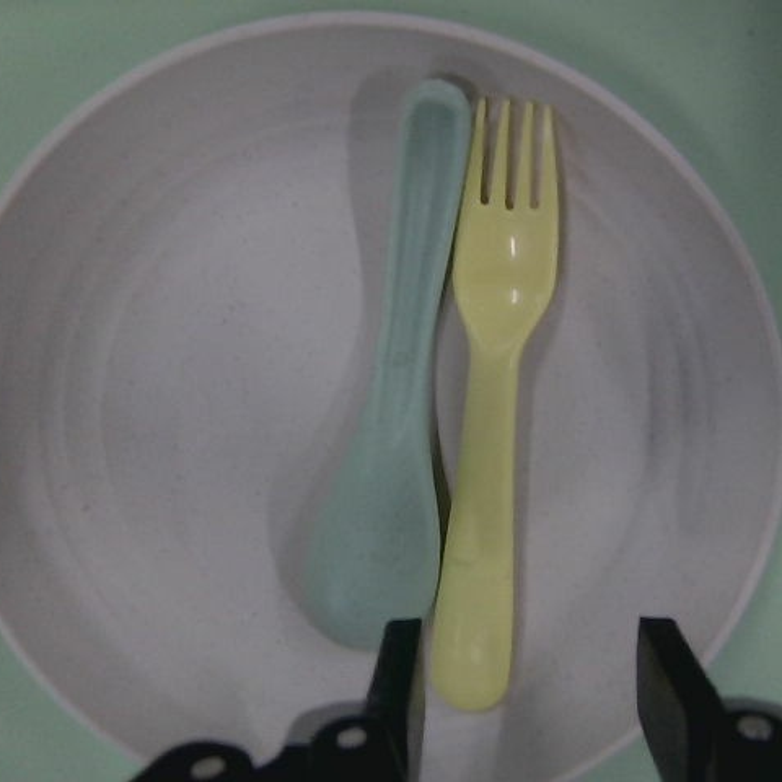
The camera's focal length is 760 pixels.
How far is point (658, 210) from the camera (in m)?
0.176
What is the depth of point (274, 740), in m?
0.214
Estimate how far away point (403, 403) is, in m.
0.194
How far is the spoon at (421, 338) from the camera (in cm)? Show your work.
Physical span ≈ 14.2 cm
Edge pixels: (354, 645), (470, 120)
Span in the image = √((470 - 354)² + (645 - 120)²) = 538 px
Distance = focal length · physical span / span in the image = 760 · 14.2 / 538 = 20.1 cm
